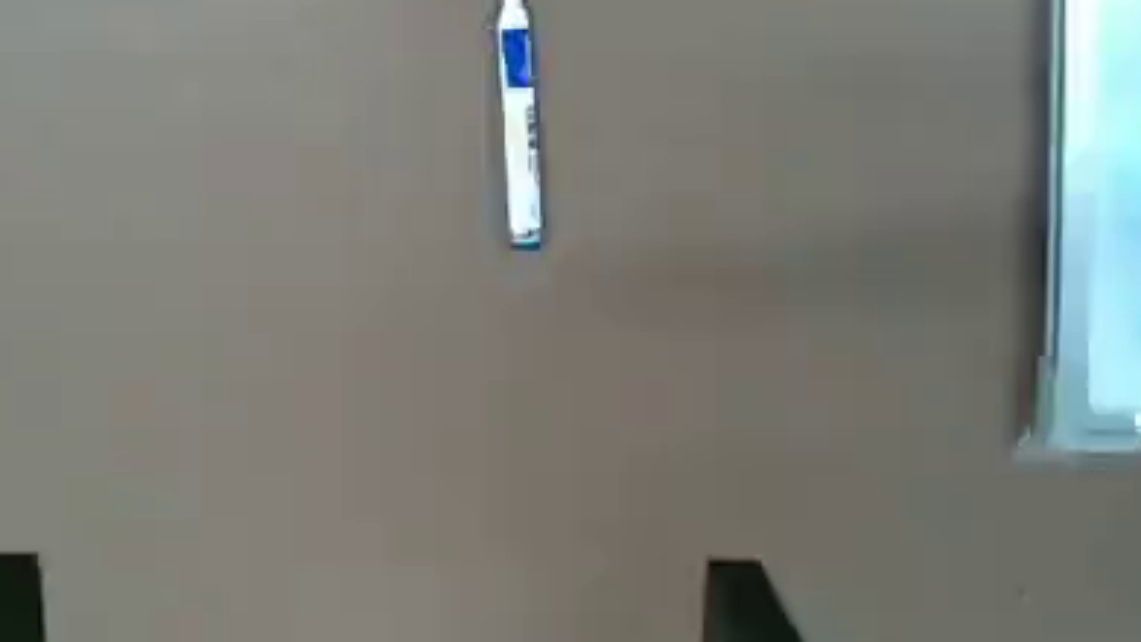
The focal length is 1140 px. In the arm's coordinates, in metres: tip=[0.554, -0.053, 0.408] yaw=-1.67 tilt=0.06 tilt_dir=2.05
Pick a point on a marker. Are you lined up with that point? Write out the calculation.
Marker: pixel (515, 24)
Going straight down, the gripper lands at: (481, 177)
Error right in the picture: about 0.017 m
Error up in the picture: about 0.075 m
Picture right, in the arm's axes = (cos(yaw), sin(yaw)) = (cos(-1.67), sin(-1.67)) = (-0.099, -0.995)
Picture up, in the arm's axes = (-sin(yaw), cos(yaw)) = (0.995, -0.099)
Move = error right * picture right + error up * picture up = 0.017 * (-0.099, -0.995) + 0.075 * (0.995, -0.099) = (0.073, -0.024) m
Goal = tip + move = (0.554, -0.053) + (0.073, -0.024) = (0.627, -0.077) m
Distance to move = sqrt(0.073^2 + (-0.024)^2) = 0.077 m
Lined up (within 0.02 m)? 0.077 >= 0.02, so no
